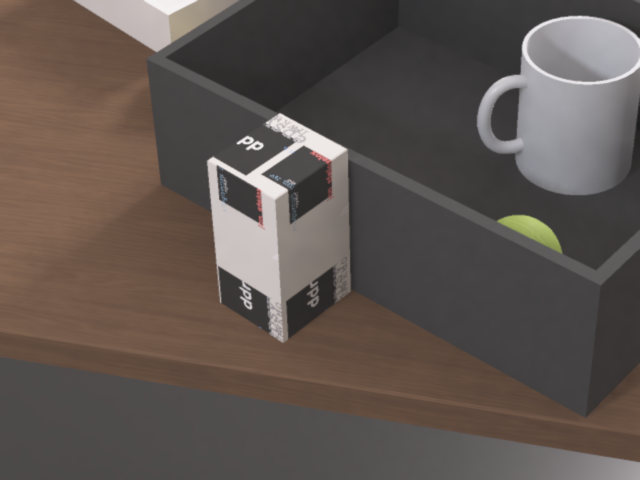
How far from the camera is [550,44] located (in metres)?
1.273

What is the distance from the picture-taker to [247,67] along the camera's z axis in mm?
1301

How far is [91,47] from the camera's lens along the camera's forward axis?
1.444m

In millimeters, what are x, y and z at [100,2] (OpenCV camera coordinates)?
(-198, -214, 1468)

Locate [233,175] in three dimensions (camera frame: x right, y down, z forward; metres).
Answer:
(-0.058, -0.043, 1.088)

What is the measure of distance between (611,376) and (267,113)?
0.991 feet

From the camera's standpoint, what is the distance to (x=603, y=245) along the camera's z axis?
1219 mm

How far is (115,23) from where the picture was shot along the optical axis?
1466mm

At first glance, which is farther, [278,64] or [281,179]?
[278,64]

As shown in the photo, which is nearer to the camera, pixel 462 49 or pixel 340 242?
pixel 340 242

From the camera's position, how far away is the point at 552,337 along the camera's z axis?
1070 millimetres

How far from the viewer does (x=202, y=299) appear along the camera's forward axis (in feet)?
3.904

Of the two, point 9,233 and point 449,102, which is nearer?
point 9,233

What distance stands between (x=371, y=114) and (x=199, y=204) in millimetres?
176

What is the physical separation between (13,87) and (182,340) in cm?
35.6

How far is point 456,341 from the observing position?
114.2cm

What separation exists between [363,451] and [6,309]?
2.679 ft
